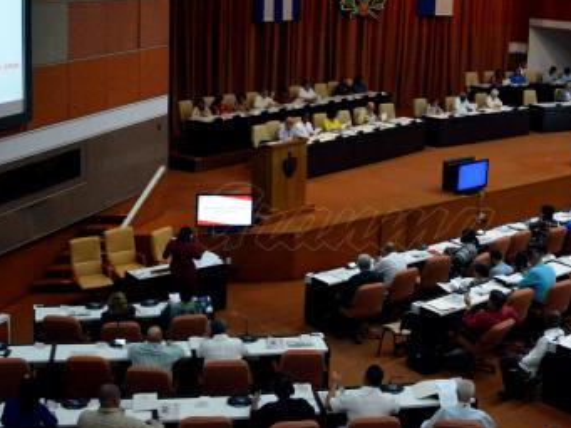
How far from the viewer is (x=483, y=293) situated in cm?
976

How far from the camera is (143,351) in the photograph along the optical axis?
7.67 meters

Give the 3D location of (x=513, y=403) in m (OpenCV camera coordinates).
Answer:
(2.11, 1.76, 8.72)

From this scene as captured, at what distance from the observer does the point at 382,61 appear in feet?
67.2

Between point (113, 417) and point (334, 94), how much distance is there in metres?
12.8

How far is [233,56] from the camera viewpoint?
17.3 metres

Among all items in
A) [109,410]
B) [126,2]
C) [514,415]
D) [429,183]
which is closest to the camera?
[109,410]

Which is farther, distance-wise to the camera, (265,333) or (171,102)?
(171,102)

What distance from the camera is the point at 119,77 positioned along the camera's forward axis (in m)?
12.1

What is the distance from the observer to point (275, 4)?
17.7 m

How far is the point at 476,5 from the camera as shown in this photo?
874 inches

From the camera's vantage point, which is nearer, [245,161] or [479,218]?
[479,218]

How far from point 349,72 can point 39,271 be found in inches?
403

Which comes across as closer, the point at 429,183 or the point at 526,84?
the point at 429,183

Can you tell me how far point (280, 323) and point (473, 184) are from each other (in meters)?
4.77

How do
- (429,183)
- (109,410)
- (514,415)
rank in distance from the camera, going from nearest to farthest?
(109,410), (514,415), (429,183)

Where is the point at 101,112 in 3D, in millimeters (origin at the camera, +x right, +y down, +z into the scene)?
(-2287, -1266, 11736)

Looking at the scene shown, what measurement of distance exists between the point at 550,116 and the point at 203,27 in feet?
24.7

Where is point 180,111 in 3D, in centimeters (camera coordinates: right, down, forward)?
(-176, -173, 1570)

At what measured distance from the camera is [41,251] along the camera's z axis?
36.8 feet

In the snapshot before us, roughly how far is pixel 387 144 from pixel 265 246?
518 centimetres

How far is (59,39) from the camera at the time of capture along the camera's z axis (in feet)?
35.1

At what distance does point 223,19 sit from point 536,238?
774cm
